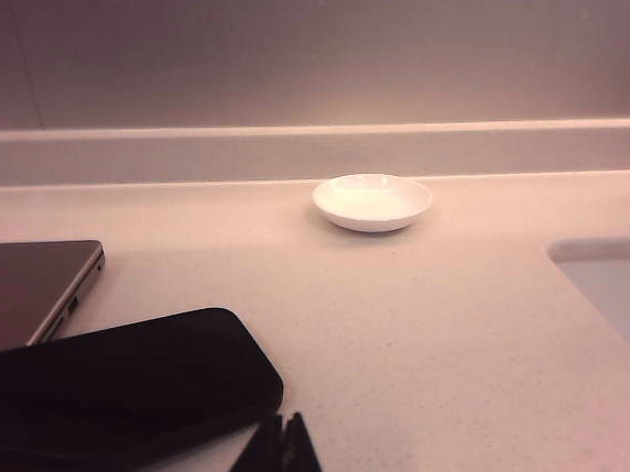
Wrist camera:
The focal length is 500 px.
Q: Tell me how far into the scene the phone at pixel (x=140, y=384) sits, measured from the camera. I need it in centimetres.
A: Maybe 24.0 centimetres.
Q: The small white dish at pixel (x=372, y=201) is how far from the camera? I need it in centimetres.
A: Looks like 45.4 centimetres.
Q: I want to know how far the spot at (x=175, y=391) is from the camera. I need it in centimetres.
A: About 23.9 centimetres.
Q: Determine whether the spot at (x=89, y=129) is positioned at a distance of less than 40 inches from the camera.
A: yes
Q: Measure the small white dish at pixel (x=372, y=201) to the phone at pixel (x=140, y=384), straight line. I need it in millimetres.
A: I get 272 millimetres.
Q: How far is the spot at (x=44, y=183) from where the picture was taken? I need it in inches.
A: Maybe 20.2 inches.
